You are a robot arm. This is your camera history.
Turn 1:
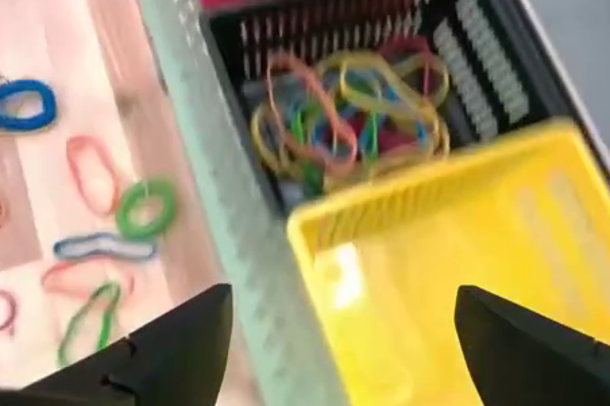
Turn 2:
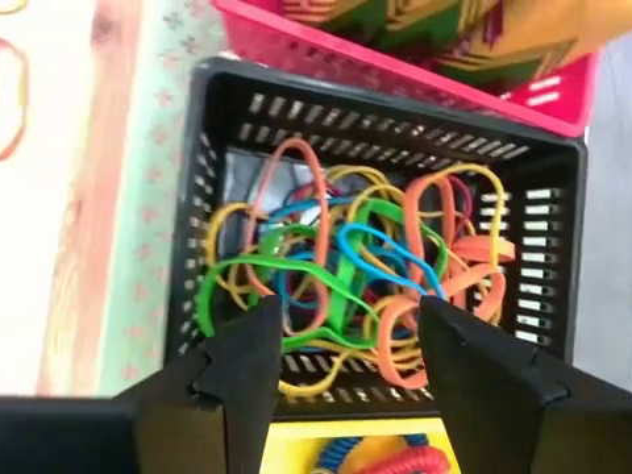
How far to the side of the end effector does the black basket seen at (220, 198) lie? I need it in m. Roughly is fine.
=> left 0.05 meters
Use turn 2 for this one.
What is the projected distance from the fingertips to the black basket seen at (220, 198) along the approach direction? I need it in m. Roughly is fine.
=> approximately 0.07 meters
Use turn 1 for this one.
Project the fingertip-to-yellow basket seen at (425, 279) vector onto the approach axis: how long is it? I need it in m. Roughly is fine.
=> approximately 0.13 meters
